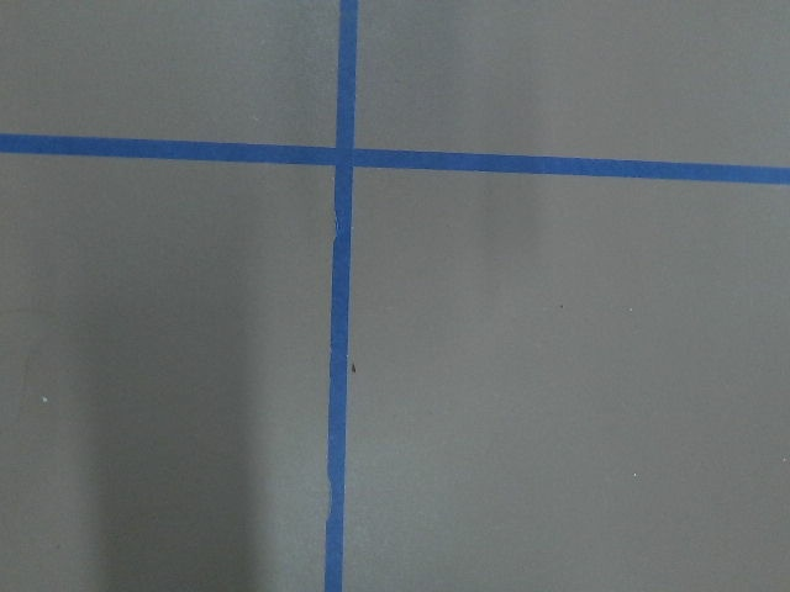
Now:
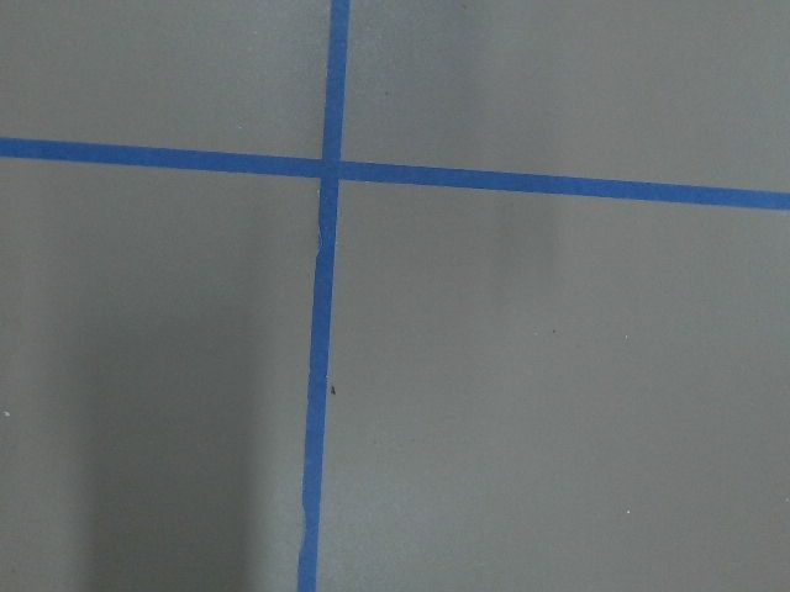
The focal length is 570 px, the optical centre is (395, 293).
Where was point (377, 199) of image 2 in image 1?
[389, 184]
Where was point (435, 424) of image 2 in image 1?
[451, 398]
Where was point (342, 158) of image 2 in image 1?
[355, 146]
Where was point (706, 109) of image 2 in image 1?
[704, 87]
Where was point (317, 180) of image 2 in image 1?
[332, 168]
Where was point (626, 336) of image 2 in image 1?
[631, 308]
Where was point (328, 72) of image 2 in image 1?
[339, 62]
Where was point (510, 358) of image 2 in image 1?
[521, 333]
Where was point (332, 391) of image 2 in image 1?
[353, 369]
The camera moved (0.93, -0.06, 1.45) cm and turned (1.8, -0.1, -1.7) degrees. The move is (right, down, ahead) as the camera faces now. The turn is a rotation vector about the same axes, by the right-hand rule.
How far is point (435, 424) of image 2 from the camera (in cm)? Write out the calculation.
In image 1: (451, 398)
Lens distortion: small
Corrected for the turn = (451, 398) rotated by (-1.8, 0.1, 1.7) degrees = (449, 418)
Shift in x = 449 - 435 = 14 px
Pixels from centre = 449 - 395 = 54 px
Depth = (focal length · move right - pixels from centre · move ahead) / shift = (570 · 0.93 - 54 · 1.45) / 14 = (530.1 - 78.3) / 14 = 451.8 / 14 = 32.3 cm
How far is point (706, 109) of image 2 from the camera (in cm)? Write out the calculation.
In image 1: (704, 87)
Lens distortion: small
Corrected for the turn = (704, 87) rotated by (-1.8, 0.1, 1.7) degrees = (708, 116)
Shift in y = 116 - 109 = 7 px, too small to triangulate
Depth by eye ≈ 32.8 cm
